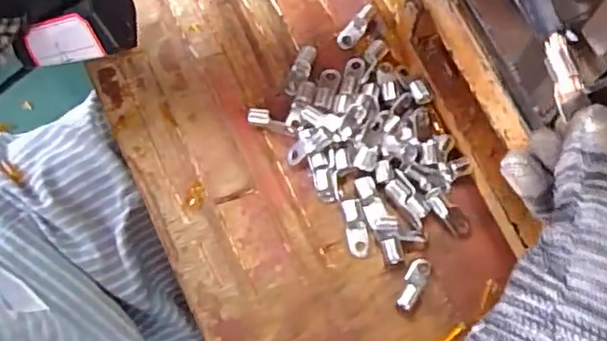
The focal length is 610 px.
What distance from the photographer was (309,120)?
369mm

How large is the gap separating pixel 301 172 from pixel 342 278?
0.222 feet

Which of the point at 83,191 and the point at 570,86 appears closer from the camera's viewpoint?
the point at 570,86

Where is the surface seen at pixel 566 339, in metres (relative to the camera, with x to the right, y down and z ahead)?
(0.082, 0.053, 0.191)

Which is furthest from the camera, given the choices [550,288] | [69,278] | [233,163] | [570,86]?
[69,278]

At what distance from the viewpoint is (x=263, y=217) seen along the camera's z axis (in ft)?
1.18

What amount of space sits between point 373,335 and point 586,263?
16.0 cm

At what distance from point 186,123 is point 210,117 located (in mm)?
15

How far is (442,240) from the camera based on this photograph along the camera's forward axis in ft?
1.16

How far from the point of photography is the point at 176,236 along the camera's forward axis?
1.154 ft

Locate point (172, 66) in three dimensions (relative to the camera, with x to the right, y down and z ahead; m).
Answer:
(-0.083, -0.067, 0.389)

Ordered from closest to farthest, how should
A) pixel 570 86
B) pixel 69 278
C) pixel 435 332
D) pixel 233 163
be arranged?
pixel 570 86
pixel 435 332
pixel 233 163
pixel 69 278

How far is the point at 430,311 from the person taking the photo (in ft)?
1.11

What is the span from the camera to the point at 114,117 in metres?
0.38

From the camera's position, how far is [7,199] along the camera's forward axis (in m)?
0.46

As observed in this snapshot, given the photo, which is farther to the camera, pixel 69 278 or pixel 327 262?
pixel 69 278

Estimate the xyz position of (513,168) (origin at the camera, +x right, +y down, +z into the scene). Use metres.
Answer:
(0.080, -0.001, 0.234)

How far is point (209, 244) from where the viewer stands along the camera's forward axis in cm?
35.2

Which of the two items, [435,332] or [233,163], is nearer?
[435,332]

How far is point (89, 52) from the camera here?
0.33 metres

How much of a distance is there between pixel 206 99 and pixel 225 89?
0.01 metres

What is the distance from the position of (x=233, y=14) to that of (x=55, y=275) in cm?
23.2

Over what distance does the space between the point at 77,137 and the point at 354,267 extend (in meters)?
0.26
